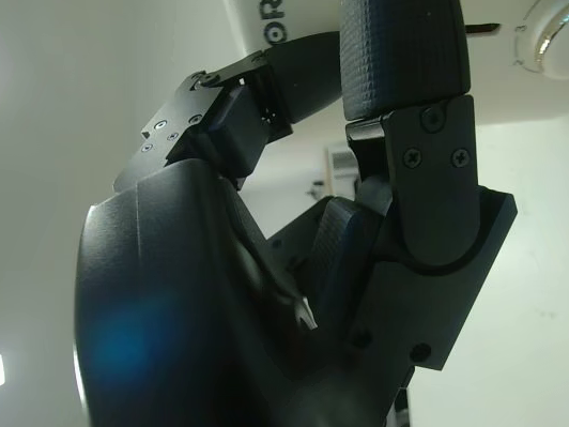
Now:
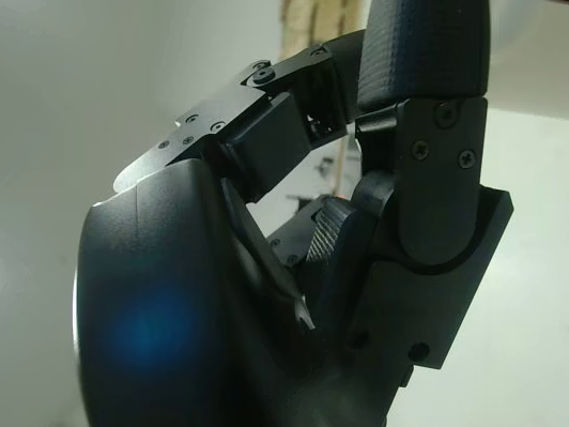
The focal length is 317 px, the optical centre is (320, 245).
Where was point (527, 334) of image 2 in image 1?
[510, 323]
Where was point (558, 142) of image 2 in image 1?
[491, 137]
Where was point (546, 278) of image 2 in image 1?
[511, 267]
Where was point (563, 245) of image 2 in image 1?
[516, 232]
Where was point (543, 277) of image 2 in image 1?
[509, 266]
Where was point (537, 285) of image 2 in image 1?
[506, 274]
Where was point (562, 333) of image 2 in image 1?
[536, 318]
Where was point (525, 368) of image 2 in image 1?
[516, 358]
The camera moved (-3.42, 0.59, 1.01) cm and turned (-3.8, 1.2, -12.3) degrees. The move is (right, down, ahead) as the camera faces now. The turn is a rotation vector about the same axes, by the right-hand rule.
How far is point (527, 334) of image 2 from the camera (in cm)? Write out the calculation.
Same point in image 1: (510, 323)
Lens distortion: small
With the camera's turn undone = (510, 323) rotated by (3.8, -1.2, 12.3) degrees = (480, 337)
Parallax in x = 480 − 527 = -47 px
Pixels from centre = 480 − 320 = 160 px
Depth = (focal length × move right − pixels from centre × move ahead) ÷ parallax = (317 × (-3.42) − 160 × 1.01) ÷ (-47) = (-1084.14 − 161.6) ÷ (-47) = -1245.74 ÷ (-47) = 26.5 cm
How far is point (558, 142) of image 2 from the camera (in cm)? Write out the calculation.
Same point in image 1: (491, 137)
Lens distortion: small
With the camera's turn undone = (491, 137) rotated by (3.8, -1.2, 12.3) degrees = (507, 154)
Parallax in x = 507 − 558 = -51 px
Pixels from centre = 507 − 320 = 187 px
Depth = (focal length × move right − pixels from centre × move ahead) ÷ parallax = (317 × (-3.42) − 187 × 1.01) ÷ (-51) = (-1084.14 − 188.87) ÷ (-51) = -1273.01 ÷ (-51) = 25.0 cm
